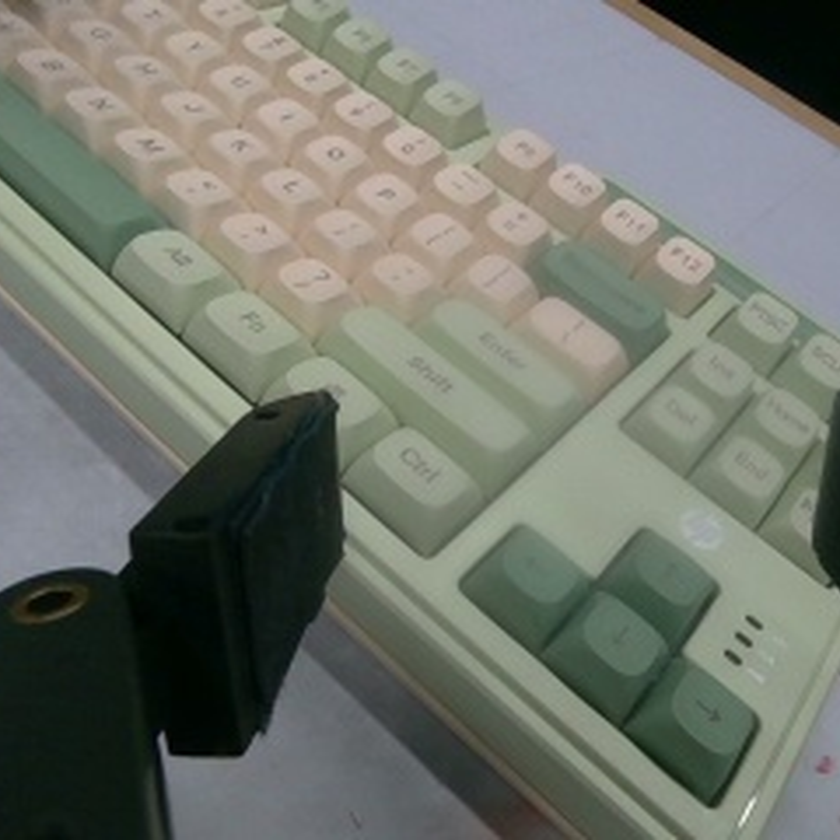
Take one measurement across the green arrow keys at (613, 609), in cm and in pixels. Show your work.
Actual span ≈ 5.4 cm
Edges: (523, 528), (752, 734)
Span in pixels = √((752 - 523)² + (734 - 528)²) = 308 px
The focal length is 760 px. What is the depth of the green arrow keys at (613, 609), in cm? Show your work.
Distance from the camera = focal length · actual span / span in pixels = 760 · 5.4 / 308 = 13.3 cm
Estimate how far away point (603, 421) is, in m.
0.174
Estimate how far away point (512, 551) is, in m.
0.140
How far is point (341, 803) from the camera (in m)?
0.131
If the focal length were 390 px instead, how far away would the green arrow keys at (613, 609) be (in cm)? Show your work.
Distance from the camera = focal length · actual span / span in pixels = 390 · 5.4 / 308 = 6.8 cm
